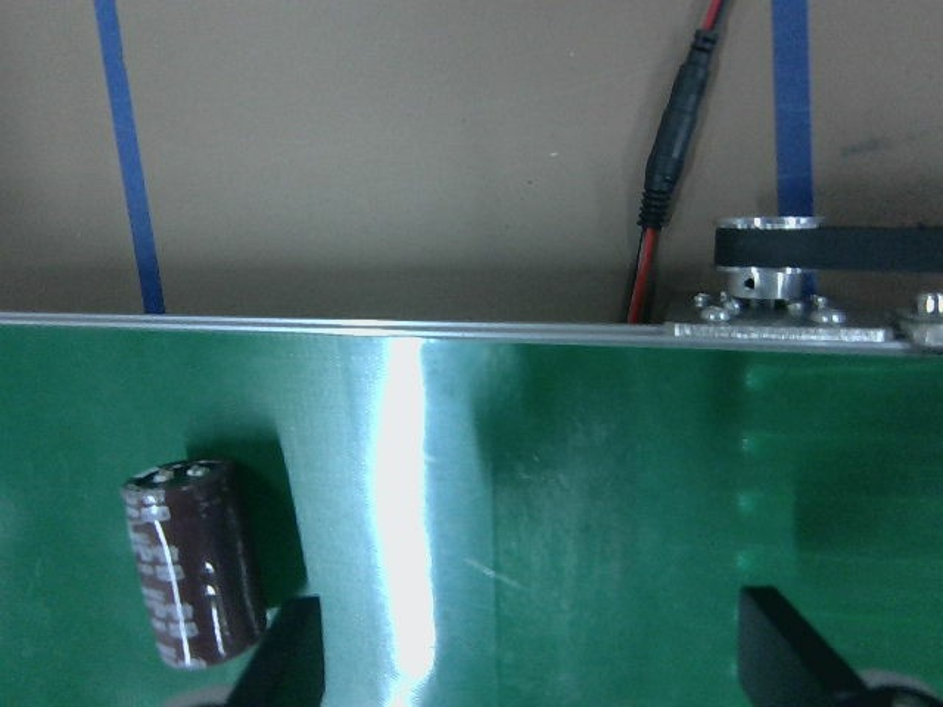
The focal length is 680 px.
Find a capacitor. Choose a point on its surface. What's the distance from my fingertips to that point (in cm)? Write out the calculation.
Where the fingertips would meet: at (526, 605), depth ≈ 16.0 cm
Capacitor: at (198, 573), depth ≈ 19.1 cm
Ahead = object depth - fingertip depth = 19.1 - 16.0 = 3.1 cm
Right of the fingertips ≈ -9.0 cm
Down from the fingertips ≈ 0.3 cm
Total distance = √(ahead² + right² + down²) = √(3.1² + (-9.0)² + 0.3²) = 9.5 cm
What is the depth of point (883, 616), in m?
0.16
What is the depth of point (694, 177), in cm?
21.5
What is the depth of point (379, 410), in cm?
18.6
